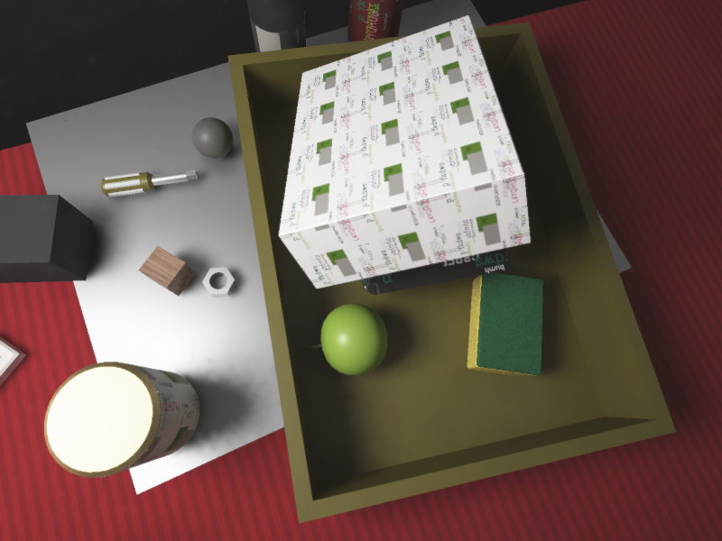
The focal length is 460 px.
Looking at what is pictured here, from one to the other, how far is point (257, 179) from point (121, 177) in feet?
0.500

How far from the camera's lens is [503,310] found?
1.375ft

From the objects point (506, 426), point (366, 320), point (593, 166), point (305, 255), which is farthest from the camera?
point (593, 166)

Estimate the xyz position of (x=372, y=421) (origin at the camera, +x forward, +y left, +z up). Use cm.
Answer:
(41.8, -1.0, -13.7)

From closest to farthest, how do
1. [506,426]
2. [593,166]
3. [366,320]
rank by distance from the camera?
[366,320]
[506,426]
[593,166]

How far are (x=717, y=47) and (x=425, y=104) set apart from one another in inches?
19.39

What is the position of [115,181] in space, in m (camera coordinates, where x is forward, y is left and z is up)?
(0.444, 0.237, 0.086)

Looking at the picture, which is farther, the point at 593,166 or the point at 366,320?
the point at 593,166

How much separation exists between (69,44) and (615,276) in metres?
0.875

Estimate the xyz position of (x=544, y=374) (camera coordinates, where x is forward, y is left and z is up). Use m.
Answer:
(0.442, -0.176, -0.100)

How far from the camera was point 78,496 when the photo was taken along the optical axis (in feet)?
1.269

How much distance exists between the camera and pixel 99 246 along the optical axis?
446 millimetres

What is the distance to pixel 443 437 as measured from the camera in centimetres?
41.9

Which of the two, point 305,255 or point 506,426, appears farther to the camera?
point 506,426

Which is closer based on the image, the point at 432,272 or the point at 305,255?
the point at 305,255

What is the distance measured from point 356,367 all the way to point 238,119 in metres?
0.241

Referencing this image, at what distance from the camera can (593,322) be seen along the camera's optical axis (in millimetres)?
426

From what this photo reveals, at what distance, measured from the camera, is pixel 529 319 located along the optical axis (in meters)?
0.419

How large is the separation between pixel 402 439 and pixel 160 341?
240 mm

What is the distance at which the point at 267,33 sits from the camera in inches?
16.54

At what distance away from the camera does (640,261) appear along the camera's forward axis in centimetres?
48.6

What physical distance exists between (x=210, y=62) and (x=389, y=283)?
738 millimetres

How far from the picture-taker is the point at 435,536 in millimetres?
399
